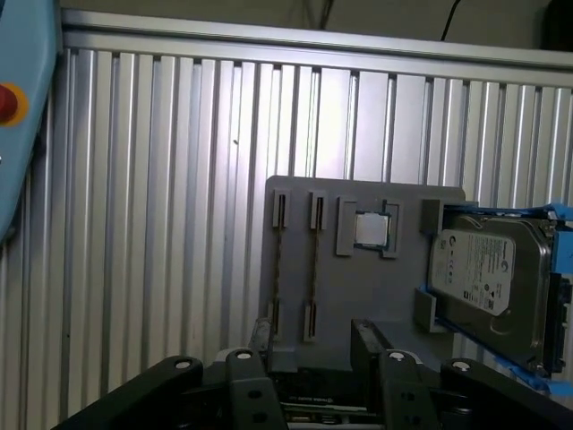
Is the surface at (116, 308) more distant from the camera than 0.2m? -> Yes.
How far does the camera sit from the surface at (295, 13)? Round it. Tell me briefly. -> Estimated at 0.36m.
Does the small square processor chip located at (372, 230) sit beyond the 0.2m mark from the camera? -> Yes.
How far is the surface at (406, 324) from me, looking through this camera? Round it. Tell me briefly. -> Close to 0.37m.
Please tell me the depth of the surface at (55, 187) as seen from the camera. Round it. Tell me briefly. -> 0.35m, roughly.
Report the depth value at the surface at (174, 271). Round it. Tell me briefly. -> I'd say 0.36m.
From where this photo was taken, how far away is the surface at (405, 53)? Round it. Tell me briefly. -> 0.36m, roughly.
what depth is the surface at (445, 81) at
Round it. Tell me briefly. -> Approximately 0.36m.
